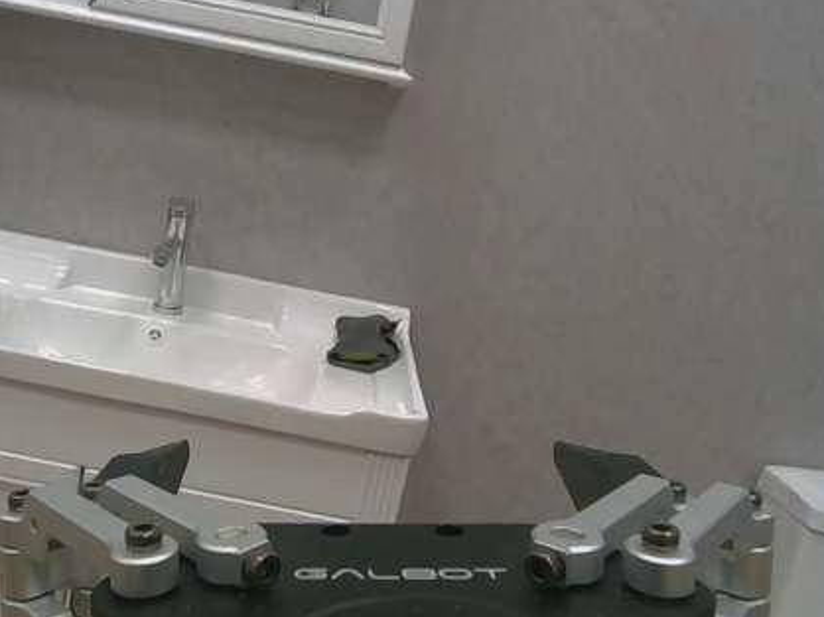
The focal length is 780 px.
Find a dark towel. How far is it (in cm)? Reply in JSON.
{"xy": [365, 347], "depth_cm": 106.1}
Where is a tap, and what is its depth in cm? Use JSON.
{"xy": [172, 253], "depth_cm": 113.2}
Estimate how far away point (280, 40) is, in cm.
105.3
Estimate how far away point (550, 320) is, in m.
1.200
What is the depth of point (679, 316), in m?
1.193
